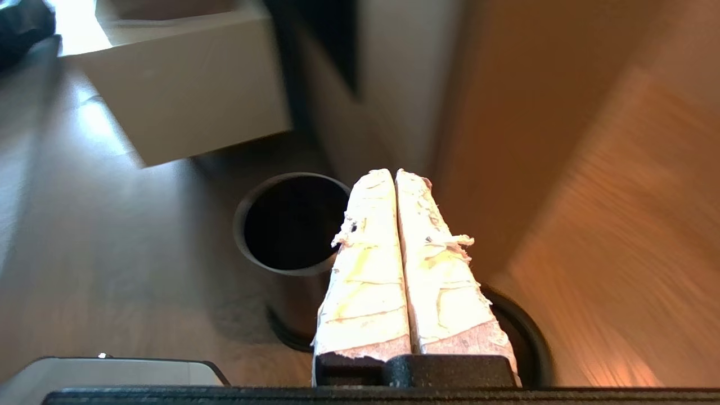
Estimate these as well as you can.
Does the gap between the lens and pixel (82, 206) exceed 2000 mm? (Y/N) N
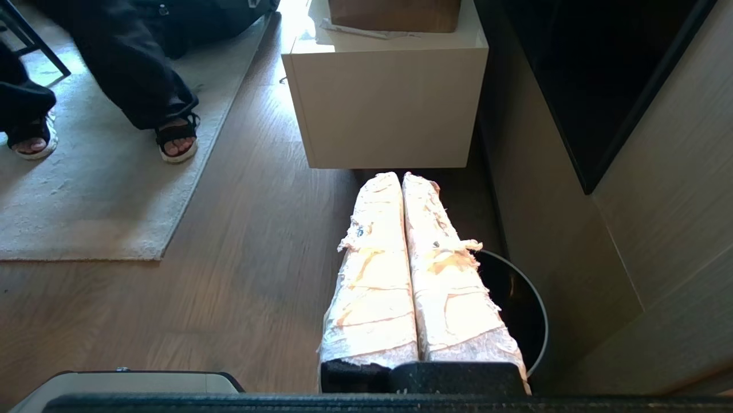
Does the gap between the lens and pixel (75, 167) exceed 840 mm? (Y/N) Y
